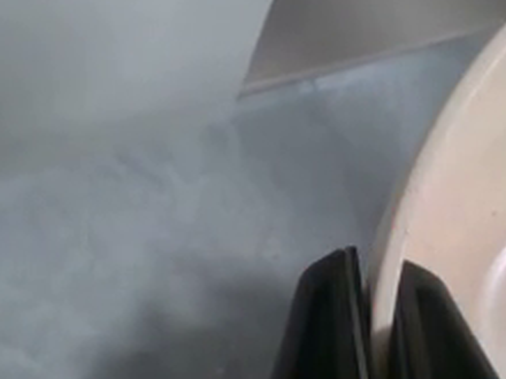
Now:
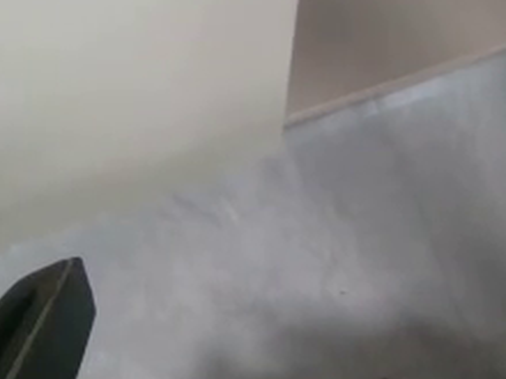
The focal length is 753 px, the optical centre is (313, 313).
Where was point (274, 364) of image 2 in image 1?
[208, 320]
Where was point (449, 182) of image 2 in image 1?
[375, 161]
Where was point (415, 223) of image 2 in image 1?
[343, 197]
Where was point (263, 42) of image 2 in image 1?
[241, 17]
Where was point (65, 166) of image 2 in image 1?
[39, 116]
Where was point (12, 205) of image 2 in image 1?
out of view
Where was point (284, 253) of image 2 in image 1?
[221, 217]
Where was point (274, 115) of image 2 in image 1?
[231, 85]
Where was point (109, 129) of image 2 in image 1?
[89, 84]
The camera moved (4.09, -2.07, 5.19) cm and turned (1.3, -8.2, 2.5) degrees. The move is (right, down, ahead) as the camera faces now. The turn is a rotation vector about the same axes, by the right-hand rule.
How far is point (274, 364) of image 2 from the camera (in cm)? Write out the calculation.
In image 1: (208, 320)
Lens distortion: small
Corrected for the turn = (208, 320) rotated by (-1.3, 8.2, -2.5) degrees = (317, 339)
Parallax in x = 317 − 274 = 43 px
Pixels from centre = 317 − 313 = 4 px
Depth = (focal length × move right − pixels from centre × move ahead) ÷ parallax = (753 × 4.09 − 4 × 5.19) ÷ 43 = (3079.77 − 20.76) ÷ 43 = 3059.01 ÷ 43 = 71.1 cm
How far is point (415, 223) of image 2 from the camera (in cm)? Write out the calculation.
In image 1: (343, 197)
Lens distortion: small
Corrected for the turn = (343, 197) rotated by (-1.3, 8.2, -2.5) degrees = (447, 209)
Parallax in x = 447 − 415 = 32 px
Pixels from centre = 447 − 313 = 134 px
Depth = (focal length × move right − pixels from centre × move ahead) ÷ parallax = (753 × 4.09 − 134 × 5.19) ÷ 32 = (3079.77 − 695.46) ÷ 32 = 2384.31 ÷ 32 = 74.5 cm
